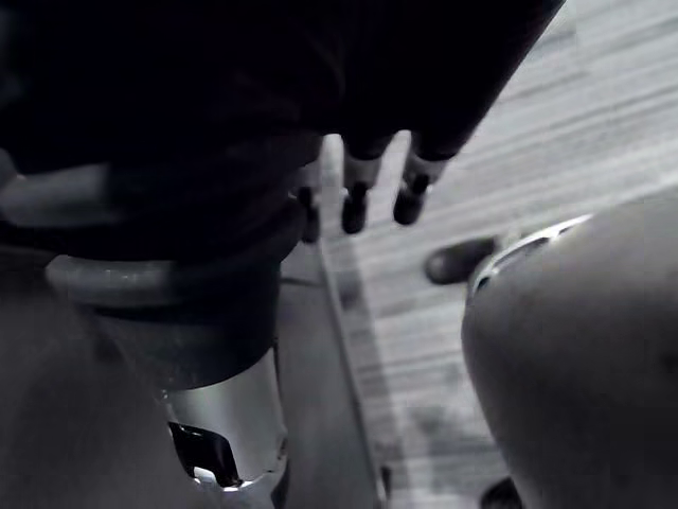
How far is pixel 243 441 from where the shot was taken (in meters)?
0.08

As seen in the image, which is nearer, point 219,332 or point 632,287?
point 219,332

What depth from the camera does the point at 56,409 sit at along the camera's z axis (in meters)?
0.10

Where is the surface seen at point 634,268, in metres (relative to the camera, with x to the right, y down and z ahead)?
(0.091, 0.001, 0.095)

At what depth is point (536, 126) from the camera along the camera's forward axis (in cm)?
50.5

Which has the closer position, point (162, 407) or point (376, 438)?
point (162, 407)

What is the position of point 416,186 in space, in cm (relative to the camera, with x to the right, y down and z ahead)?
(4.1, -3.8, 15.2)

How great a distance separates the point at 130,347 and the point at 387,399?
551 millimetres

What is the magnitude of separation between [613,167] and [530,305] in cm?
53.9

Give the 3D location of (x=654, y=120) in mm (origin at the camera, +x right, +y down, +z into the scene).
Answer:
(485, -218, 469)

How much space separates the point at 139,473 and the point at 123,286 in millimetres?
101

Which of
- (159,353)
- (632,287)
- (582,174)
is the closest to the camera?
(159,353)

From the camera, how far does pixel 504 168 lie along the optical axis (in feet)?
1.68

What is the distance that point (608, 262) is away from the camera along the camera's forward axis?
103 millimetres

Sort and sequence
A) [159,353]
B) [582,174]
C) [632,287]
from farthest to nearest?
[582,174]
[632,287]
[159,353]

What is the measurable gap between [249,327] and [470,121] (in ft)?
0.30

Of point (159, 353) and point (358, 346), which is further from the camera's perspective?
point (358, 346)

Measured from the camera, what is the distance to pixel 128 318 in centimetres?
6.1

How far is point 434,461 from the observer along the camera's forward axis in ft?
1.75

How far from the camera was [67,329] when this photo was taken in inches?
4.35

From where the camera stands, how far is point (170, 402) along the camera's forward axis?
7.1 centimetres

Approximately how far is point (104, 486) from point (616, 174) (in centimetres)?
66.6

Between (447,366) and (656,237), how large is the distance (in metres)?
0.47
